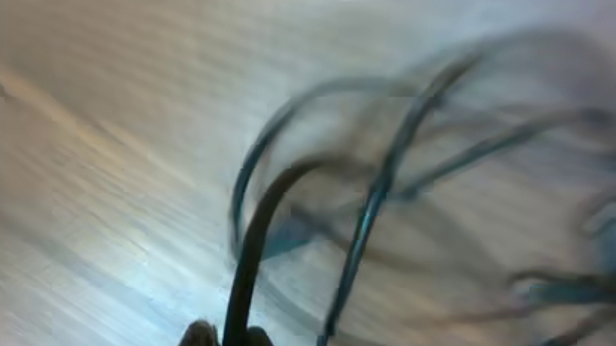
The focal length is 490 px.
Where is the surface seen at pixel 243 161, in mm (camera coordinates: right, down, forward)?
(-30, -5, 221)

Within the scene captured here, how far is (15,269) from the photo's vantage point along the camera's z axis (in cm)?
24.5

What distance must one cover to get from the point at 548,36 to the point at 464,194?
0.069 metres

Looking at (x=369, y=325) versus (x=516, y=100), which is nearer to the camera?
(x=516, y=100)

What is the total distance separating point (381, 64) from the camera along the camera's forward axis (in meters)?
0.207

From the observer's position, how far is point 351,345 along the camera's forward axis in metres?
0.236

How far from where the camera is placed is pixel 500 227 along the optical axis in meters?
0.218

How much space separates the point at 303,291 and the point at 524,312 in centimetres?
9.6

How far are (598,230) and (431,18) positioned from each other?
110 mm

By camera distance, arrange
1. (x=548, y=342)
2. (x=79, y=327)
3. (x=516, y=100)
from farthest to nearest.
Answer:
(x=79, y=327) > (x=548, y=342) > (x=516, y=100)

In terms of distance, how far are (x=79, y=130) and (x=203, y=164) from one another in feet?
0.214

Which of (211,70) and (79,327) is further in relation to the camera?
(79,327)

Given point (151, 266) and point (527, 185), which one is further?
point (151, 266)

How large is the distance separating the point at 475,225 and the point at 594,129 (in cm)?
5.8

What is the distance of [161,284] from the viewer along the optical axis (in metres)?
0.238

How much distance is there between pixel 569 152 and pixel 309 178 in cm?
10.4

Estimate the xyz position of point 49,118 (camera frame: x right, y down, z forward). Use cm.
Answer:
(-12.8, -2.7, 22.5)

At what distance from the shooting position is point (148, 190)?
0.229 meters

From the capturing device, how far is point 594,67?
20.1 cm

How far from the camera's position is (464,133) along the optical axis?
211 mm

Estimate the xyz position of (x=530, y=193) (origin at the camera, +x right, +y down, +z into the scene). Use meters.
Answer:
(0.090, 0.008, 0.213)

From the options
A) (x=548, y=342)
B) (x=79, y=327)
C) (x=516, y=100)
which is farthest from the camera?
(x=79, y=327)

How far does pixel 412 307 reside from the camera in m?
0.229
